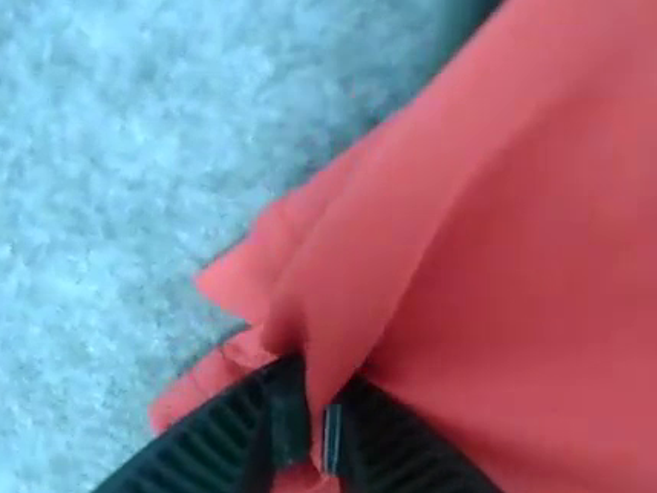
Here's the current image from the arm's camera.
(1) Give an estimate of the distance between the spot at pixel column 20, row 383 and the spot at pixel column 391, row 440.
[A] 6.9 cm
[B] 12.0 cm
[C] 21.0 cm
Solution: A
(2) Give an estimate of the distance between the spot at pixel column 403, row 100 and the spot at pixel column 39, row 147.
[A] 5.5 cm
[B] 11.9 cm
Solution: A
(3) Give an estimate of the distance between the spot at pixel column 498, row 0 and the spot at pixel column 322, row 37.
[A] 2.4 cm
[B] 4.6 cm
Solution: A
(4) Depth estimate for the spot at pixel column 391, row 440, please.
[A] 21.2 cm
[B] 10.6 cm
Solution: B
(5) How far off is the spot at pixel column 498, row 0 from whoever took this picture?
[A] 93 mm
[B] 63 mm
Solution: A
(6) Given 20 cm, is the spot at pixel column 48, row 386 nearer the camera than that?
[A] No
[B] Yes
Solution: B
